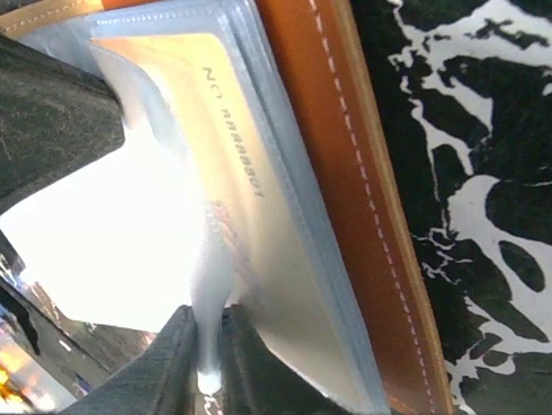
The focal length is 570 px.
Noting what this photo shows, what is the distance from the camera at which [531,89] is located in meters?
0.075

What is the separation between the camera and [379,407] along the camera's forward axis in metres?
0.127

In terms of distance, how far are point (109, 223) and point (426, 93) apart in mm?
103

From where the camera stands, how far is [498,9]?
7.1cm

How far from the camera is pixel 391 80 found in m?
0.086

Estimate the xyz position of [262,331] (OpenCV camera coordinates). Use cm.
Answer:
(-0.3, 3.1, 13.9)

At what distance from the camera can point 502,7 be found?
7.1cm

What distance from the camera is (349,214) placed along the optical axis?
0.329ft

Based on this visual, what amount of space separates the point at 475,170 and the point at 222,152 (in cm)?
4.5

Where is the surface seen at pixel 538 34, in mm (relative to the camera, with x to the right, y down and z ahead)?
(30, -20, 71)

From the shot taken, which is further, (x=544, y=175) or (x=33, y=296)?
(x=33, y=296)

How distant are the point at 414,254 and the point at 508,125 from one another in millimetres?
31

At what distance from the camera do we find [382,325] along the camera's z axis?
0.374ft

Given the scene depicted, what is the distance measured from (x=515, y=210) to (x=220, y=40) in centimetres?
5.1

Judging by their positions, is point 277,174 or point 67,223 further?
point 67,223

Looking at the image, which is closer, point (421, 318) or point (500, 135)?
point (500, 135)

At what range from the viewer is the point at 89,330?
29.2cm

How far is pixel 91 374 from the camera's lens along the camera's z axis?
0.374 metres

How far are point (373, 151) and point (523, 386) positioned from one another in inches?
2.17

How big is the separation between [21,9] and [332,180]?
9.1cm

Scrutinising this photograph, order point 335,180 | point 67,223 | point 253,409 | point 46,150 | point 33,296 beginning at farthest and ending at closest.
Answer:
point 33,296
point 67,223
point 46,150
point 335,180
point 253,409

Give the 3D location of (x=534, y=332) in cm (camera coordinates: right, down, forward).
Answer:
(4.3, 2.1, 9.9)

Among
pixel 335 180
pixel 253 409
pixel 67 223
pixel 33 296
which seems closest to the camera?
pixel 253 409
